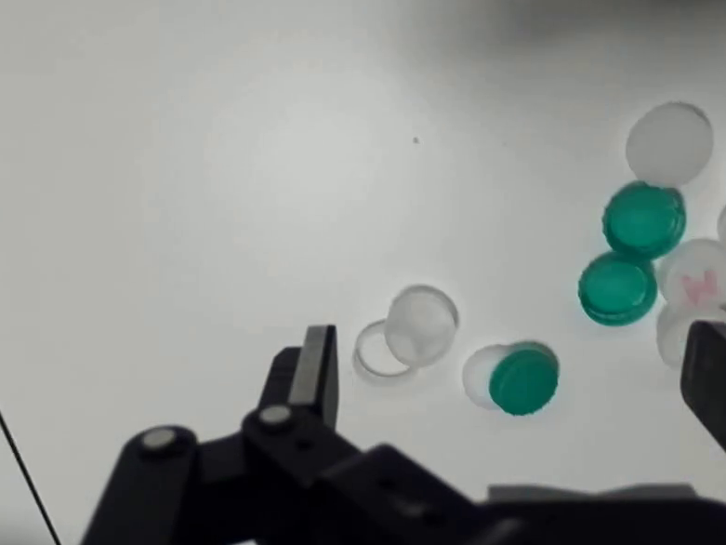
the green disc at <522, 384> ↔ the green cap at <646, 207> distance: 11.9 cm.
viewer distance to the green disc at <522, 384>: 36.7 cm.
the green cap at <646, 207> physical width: 4.1 cm.
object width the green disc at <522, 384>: 4.1 cm.
